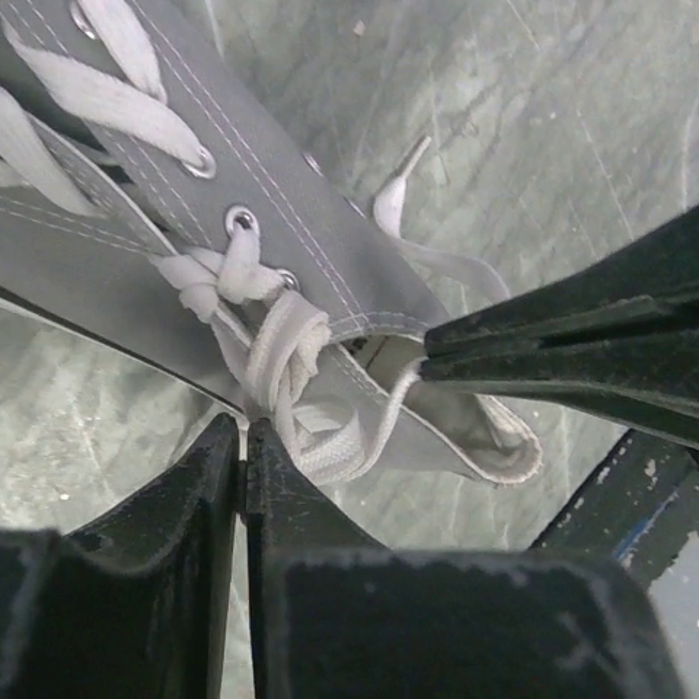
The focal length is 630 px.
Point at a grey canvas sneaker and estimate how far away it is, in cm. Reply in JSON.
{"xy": [28, 141], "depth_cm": 11.6}
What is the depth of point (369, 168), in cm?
21.2
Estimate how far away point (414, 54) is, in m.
0.209
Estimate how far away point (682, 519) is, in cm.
37.3
